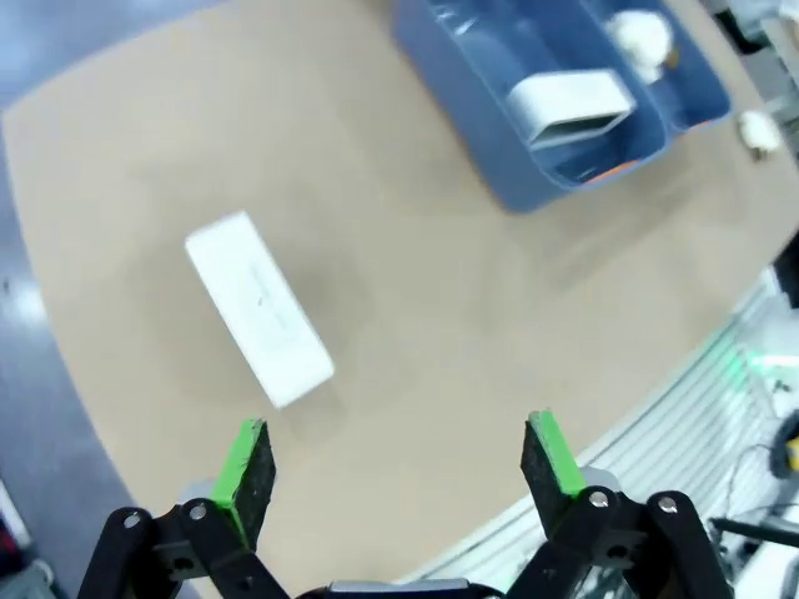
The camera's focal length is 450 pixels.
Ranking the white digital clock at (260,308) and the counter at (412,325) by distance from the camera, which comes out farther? the counter
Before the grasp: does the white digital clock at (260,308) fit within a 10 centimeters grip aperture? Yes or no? yes
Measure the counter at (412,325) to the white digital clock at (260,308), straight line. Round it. 14 centimeters
